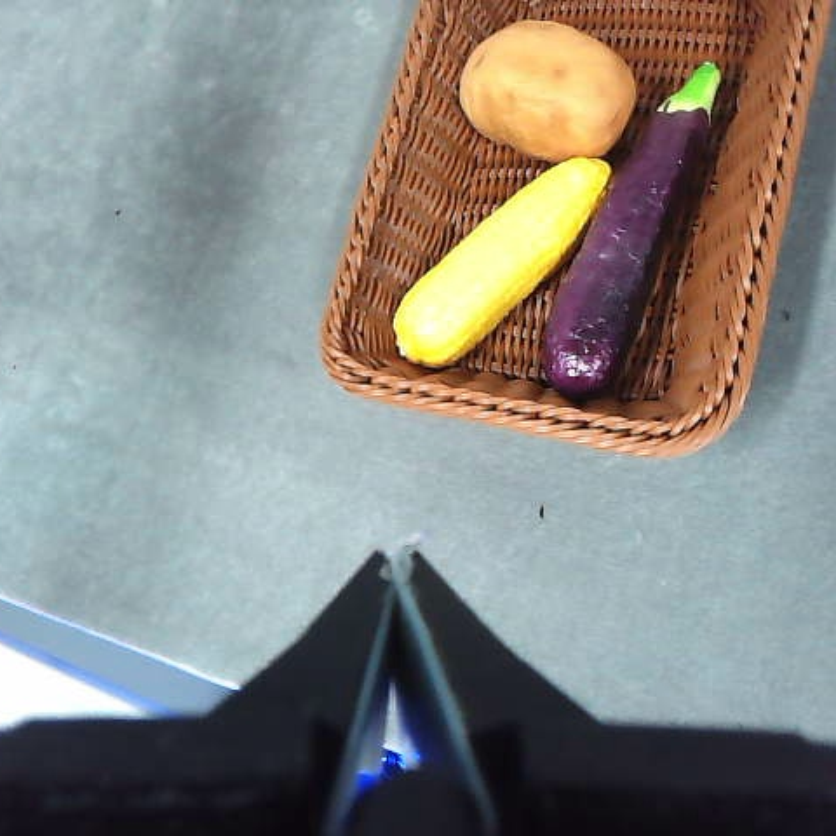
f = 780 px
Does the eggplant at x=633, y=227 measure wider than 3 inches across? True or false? false
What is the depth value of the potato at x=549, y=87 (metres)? around 0.37 metres
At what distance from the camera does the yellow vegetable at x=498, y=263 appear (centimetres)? around 37 centimetres
